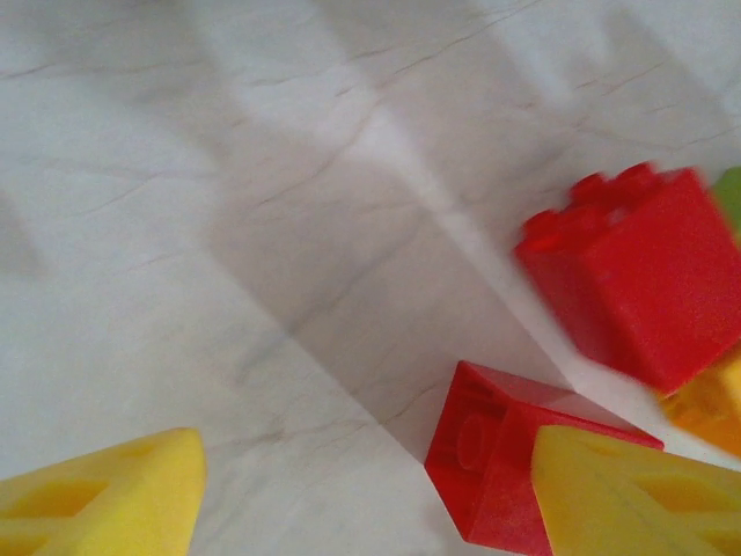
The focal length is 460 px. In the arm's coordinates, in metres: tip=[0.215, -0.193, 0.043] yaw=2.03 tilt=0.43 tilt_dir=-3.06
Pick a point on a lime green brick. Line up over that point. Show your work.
Lime green brick: pixel (726, 190)
Spot straight below the gripper: (349, 407)
Error right in the picture ≈ 0.104 m
Error up in the picture ≈ 0.057 m
Picture right, in the arm's axes = (cos(yaw), sin(yaw)) = (cos(2.03), sin(2.03)) = (-0.443, 0.896)
Picture up, in the arm's axes = (-sin(yaw), cos(yaw)) = (-0.896, -0.443)
Move = error right × picture right + error up × picture up = 0.104 × (-0.443, 0.896) + 0.057 × (-0.896, -0.443) = (-0.097, 0.068) m
Target = tip + move = (0.215, -0.193) + (-0.097, 0.068) = (0.118, -0.125) m
Length of the move = √((-0.097)² + 0.068²) = 0.118 m
Lined up before moving (within 0.02 m)? 0.118 ≥ 0.02, so no
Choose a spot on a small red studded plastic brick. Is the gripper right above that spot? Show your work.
Small red studded plastic brick: pixel (633, 266)
Spot straight below the gripper: (349, 407)
Error right in the picture ≈ 0.055 m
Error up in the picture ≈ 0.037 m
Picture right, in the arm's axes = (cos(yaw), sin(yaw)) = (cos(2.03), sin(2.03)) = (-0.443, 0.896)
Picture up, in the arm's axes = (-sin(yaw), cos(yaw)) = (-0.896, -0.443)
Move = error right × picture right + error up × picture up = 0.055 × (-0.443, 0.896) + 0.037 × (-0.896, -0.443) = (-0.058, 0.033) m
Target = tip + move = (0.215, -0.193) + (-0.058, 0.033) = (0.157, -0.160) m
Length of the move = √((-0.058)² + 0.033²) = 0.067 m
Lined up (within 0.02 m)? 0.067 ≥ 0.02, so no
